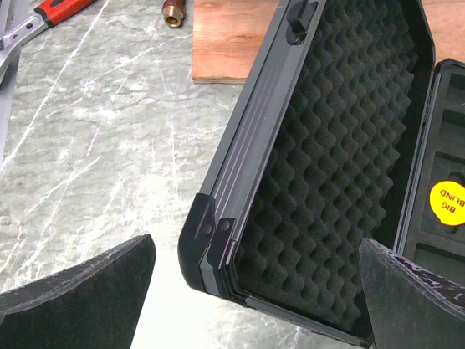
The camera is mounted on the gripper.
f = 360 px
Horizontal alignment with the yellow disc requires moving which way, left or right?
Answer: Right.
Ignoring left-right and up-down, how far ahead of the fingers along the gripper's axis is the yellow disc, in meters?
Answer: About 0.166 m.
